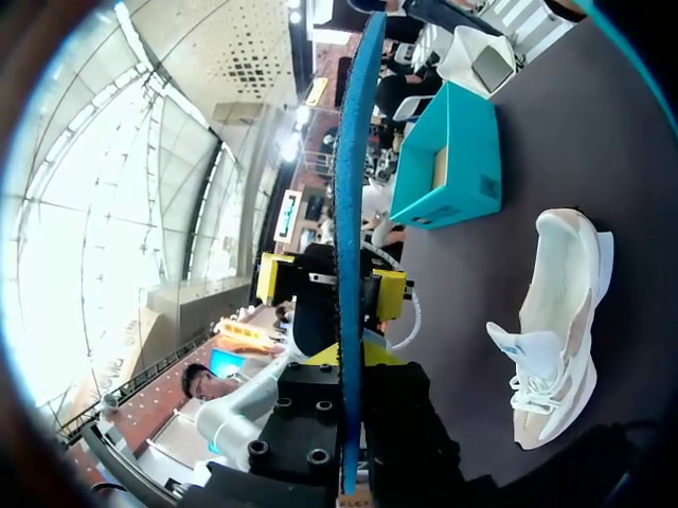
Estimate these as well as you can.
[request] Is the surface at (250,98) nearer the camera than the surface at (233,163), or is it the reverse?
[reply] The surface at (250,98)
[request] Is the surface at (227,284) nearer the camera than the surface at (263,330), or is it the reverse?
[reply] The surface at (263,330)
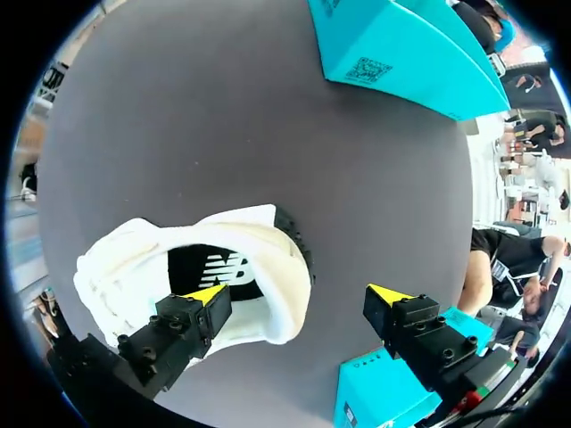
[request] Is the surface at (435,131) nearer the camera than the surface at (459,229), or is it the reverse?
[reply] The surface at (435,131)
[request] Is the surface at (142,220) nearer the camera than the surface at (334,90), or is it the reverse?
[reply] The surface at (142,220)
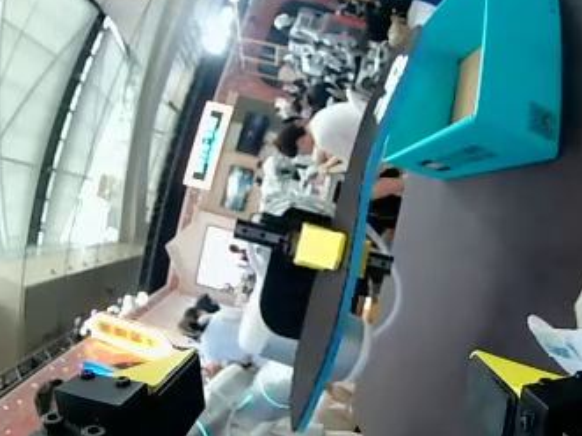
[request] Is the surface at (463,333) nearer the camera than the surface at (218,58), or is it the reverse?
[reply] The surface at (463,333)
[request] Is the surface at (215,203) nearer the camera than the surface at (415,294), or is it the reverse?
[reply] The surface at (415,294)
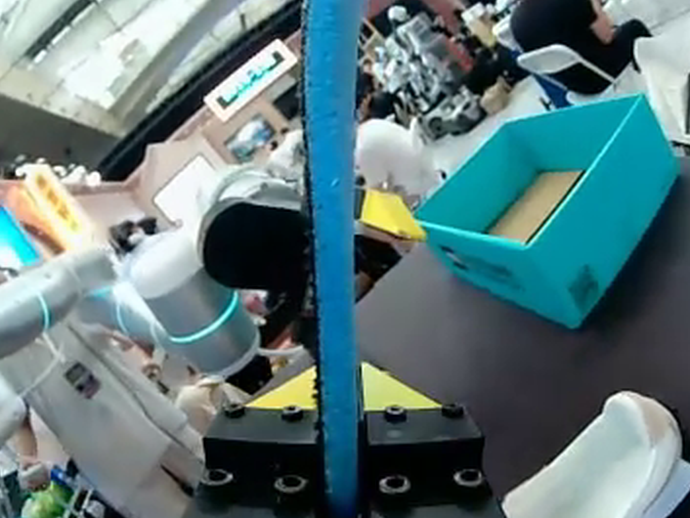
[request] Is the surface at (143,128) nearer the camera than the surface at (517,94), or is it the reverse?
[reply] The surface at (517,94)
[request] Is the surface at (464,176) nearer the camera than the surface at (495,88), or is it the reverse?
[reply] The surface at (464,176)
